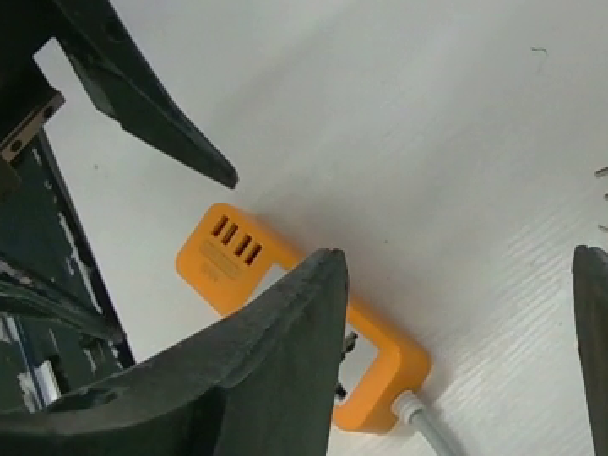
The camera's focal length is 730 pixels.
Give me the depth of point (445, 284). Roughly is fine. 38 cm.
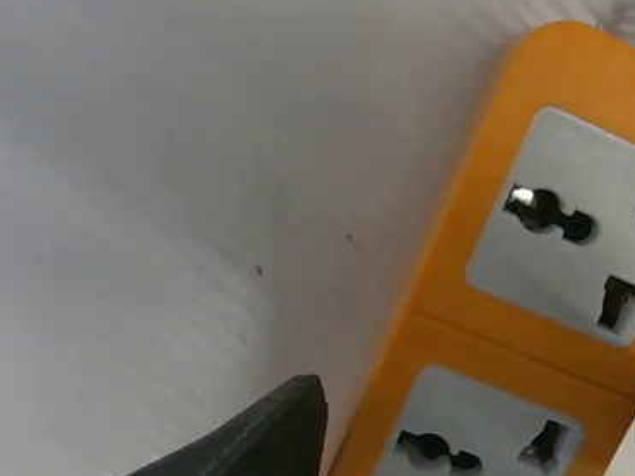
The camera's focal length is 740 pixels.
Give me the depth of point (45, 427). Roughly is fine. 18 cm.
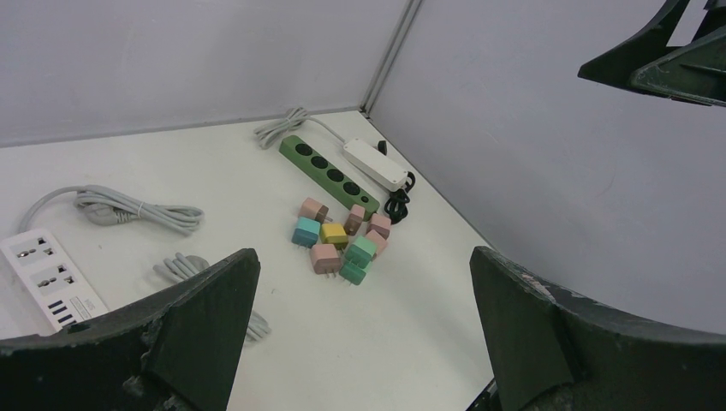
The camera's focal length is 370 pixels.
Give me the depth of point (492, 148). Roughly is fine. 88 cm.
